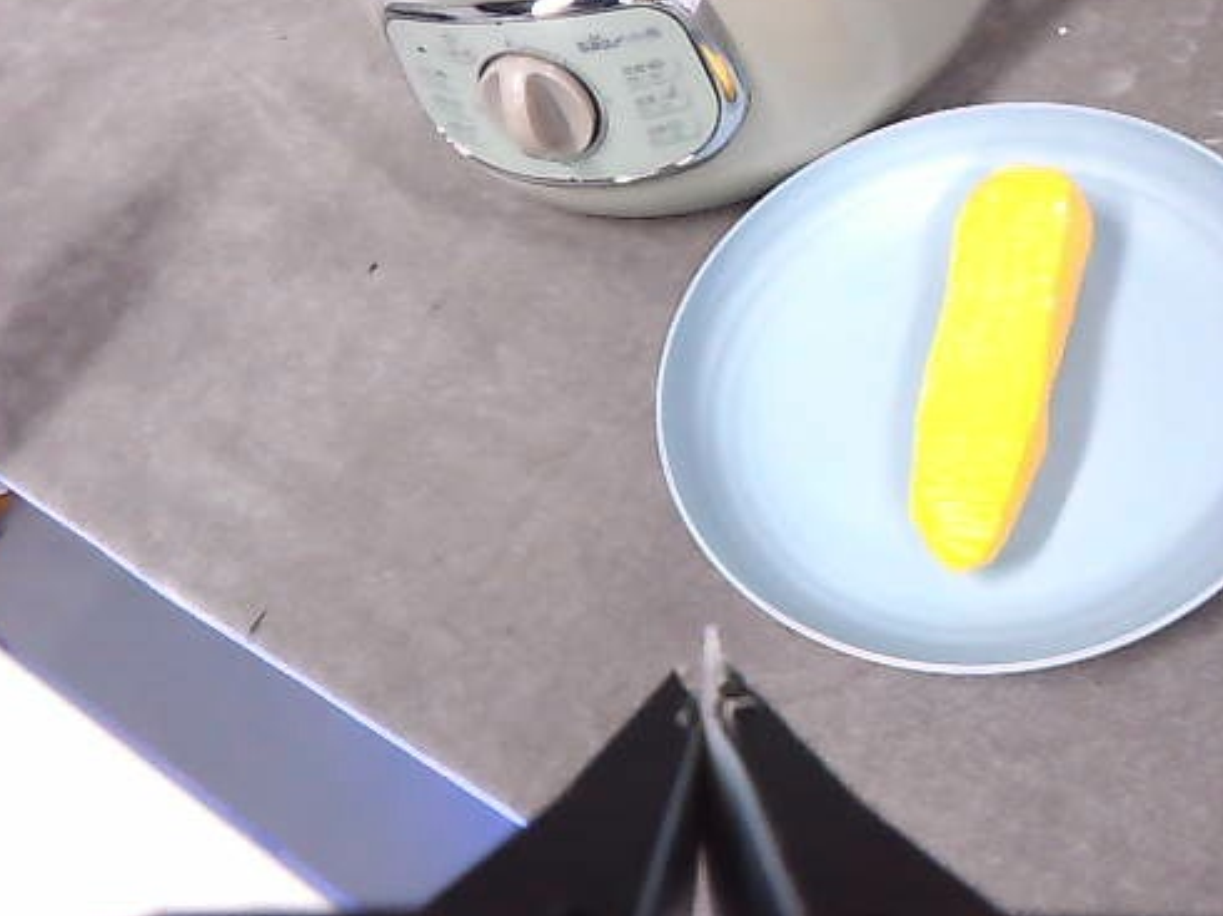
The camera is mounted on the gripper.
[request] Working leftmost-first in the camera view, which should be grasped before the other, the corn or the knob?
[reply] The knob
[request] Compared with the knob, which side edge of the frame is the corn closer to, left or right?
[reply] Right
[request] From one position equally far from both, which of the knob or the plate at (x=1194, y=400) would still fit entirely in the frame at a tighter zoom?
[reply] The knob
[request] In pixel coordinates with the origin at the top-left and y increasing downward, which has the larger y value: the knob or the corn?
[reply] The corn
